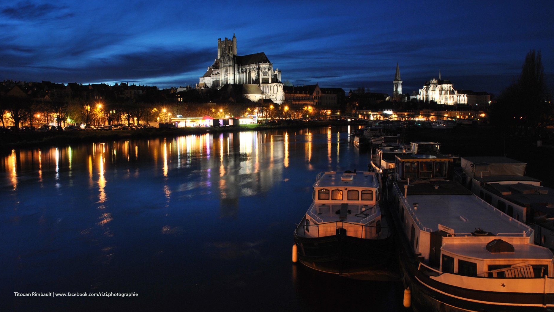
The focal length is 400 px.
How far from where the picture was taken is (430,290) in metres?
8.44

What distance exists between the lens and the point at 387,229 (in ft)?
39.4

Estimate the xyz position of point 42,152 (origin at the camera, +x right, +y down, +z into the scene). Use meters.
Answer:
(-25.44, -0.38, 43.68)

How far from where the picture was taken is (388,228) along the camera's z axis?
1206 centimetres

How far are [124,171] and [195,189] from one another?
9.86 m

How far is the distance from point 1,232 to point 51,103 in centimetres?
6176

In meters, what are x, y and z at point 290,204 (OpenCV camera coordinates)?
(0.69, 2.37, 19.74)

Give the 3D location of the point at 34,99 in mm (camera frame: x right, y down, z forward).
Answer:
(-43618, -10085, 72309)

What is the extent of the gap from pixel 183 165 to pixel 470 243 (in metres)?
28.2

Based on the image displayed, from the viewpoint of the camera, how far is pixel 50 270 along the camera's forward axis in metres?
12.2

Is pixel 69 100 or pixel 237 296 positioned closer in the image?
pixel 237 296

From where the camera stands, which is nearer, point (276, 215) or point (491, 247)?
point (491, 247)

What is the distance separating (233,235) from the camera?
15.2m

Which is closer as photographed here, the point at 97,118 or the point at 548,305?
the point at 548,305

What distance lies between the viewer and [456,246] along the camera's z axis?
28.6 ft

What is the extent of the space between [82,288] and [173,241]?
391cm

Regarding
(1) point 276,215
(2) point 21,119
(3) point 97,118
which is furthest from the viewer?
(3) point 97,118

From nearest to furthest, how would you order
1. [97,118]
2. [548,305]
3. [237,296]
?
[548,305] → [237,296] → [97,118]

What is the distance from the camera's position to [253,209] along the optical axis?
18.9 m

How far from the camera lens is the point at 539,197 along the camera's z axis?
496 inches

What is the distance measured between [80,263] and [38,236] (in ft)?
12.9

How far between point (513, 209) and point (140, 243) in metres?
12.4

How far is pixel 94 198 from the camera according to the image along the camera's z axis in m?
21.9
